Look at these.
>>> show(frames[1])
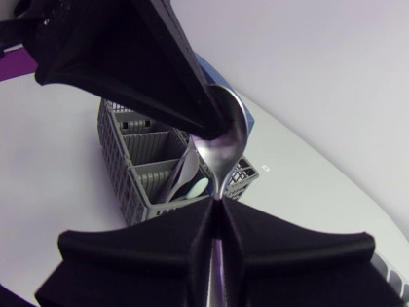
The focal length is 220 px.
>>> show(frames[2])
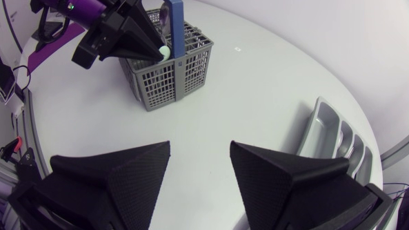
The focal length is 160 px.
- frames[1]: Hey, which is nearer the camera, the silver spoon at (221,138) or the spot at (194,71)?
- The spot at (194,71)
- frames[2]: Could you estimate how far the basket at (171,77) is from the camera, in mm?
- 263 mm
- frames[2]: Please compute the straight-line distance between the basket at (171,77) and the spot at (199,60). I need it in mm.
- 62 mm
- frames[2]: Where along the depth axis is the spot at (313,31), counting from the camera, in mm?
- 458 mm
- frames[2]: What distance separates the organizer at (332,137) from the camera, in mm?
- 278 mm
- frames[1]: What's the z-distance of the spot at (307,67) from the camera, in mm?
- 602 mm
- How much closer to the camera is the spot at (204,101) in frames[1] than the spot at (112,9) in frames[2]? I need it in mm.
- 27 mm
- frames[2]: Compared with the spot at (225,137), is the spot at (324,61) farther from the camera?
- Yes
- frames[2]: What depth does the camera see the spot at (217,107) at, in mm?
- 334 mm
